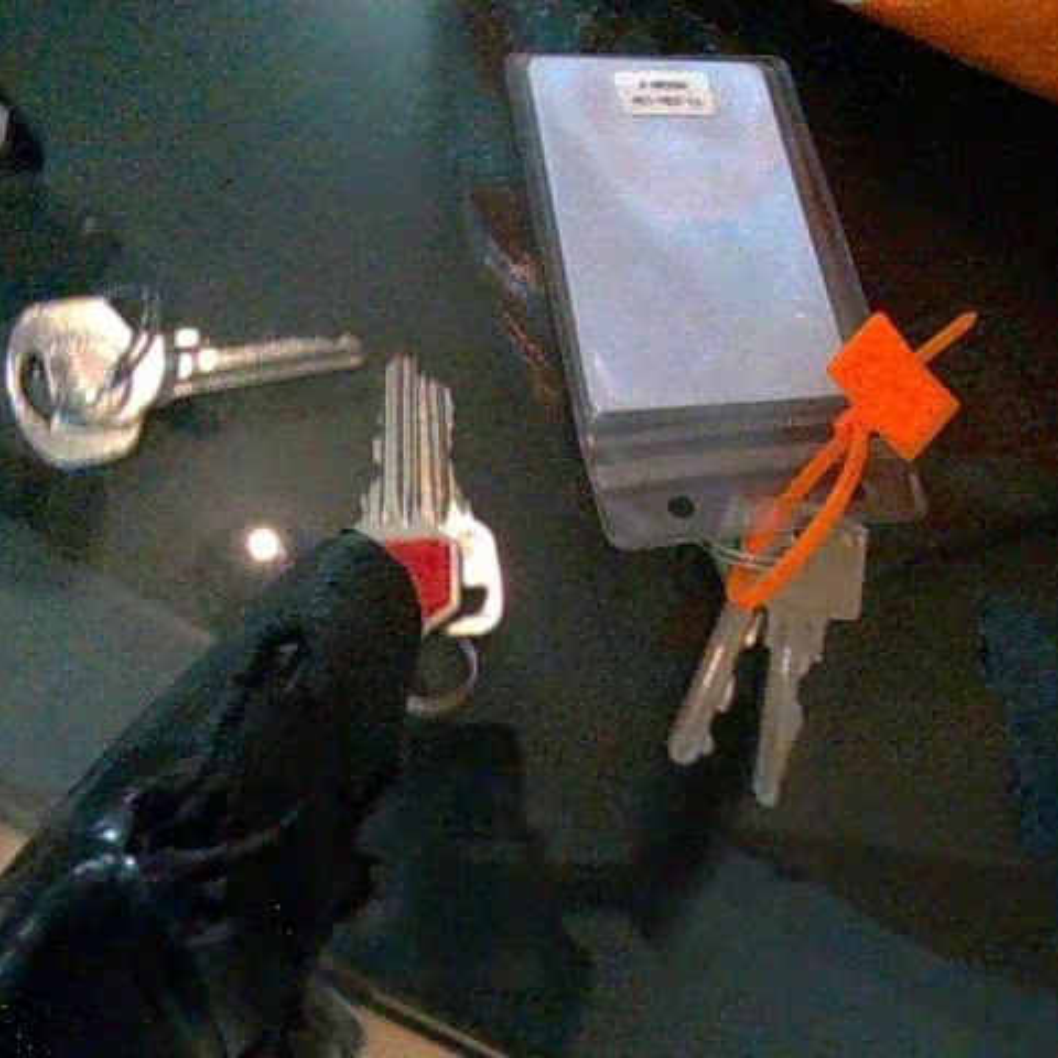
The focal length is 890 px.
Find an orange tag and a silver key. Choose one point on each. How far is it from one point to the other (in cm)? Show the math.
Orange tag: pixel (900, 402), depth ≈ 14.4 cm
Silver key: pixel (87, 375), depth ≈ 14.4 cm
Difference in the image plane ≈ 13.2 cm
Depth difference = 14.4 - 14.4 = 0.0 cm
Straight-line distance = √(difference in the image plane² + depth difference²) = √(13.2² + 0.0²) = 13.2 cm
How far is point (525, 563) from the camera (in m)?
0.149
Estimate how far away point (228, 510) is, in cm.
14.4
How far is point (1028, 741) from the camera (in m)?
0.089
